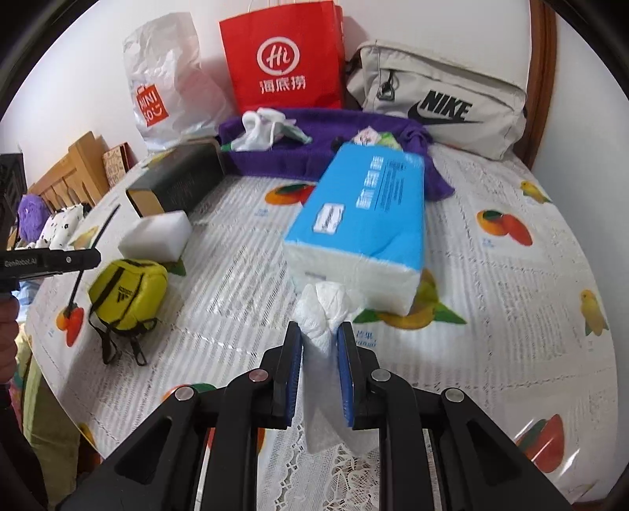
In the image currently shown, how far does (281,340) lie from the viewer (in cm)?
16.4

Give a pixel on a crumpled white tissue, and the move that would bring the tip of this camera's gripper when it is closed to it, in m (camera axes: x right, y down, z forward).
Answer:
(322,308), offset (0.001, -0.015, -0.004)

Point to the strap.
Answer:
[104,225]

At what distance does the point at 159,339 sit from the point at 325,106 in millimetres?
480

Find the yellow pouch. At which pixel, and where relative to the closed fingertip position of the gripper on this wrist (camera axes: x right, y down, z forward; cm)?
(127, 293), offset (-18.0, -1.2, 4.2)

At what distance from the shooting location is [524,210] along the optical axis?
0.801 feet

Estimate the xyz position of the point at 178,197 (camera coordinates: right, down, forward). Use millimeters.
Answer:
(-167, -83, 243)

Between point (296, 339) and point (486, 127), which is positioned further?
point (486, 127)

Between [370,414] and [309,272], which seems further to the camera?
[309,272]

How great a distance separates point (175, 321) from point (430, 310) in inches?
8.19

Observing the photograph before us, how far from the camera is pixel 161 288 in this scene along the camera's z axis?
0.592 ft

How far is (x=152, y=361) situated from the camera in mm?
153

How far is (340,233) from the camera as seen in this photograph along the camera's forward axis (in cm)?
14.6

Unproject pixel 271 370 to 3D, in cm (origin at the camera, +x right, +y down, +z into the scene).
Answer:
(-1.7, 3.7, 8.0)

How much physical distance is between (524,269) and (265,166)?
332mm

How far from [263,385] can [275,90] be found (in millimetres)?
517

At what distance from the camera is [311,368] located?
0.11 m

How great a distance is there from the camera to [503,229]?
0.22 metres

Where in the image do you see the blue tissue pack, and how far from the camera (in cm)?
(365, 211), 15.5 cm

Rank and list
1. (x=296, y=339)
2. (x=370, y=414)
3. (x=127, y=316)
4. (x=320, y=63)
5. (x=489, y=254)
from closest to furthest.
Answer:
(x=370, y=414) < (x=296, y=339) < (x=127, y=316) < (x=489, y=254) < (x=320, y=63)

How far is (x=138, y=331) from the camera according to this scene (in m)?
0.16
